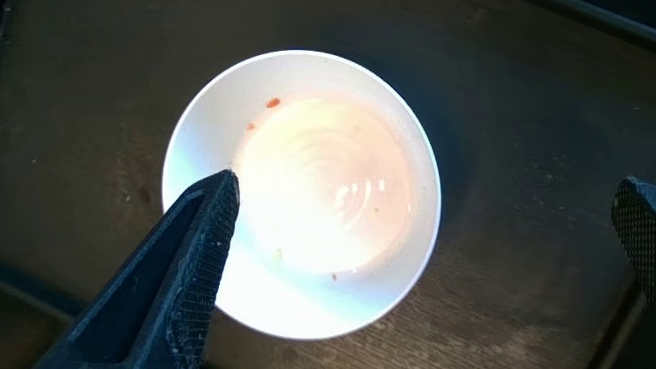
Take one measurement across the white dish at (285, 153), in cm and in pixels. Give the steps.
Physical span: about 13.0 cm
Edges: (238, 63), (374, 320)
Apparent span = sqrt((374 - 238)^2 + (320 - 63)^2) = 291 px
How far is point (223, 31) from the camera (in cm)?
28.5
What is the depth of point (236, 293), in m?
0.272
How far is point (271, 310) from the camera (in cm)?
26.9
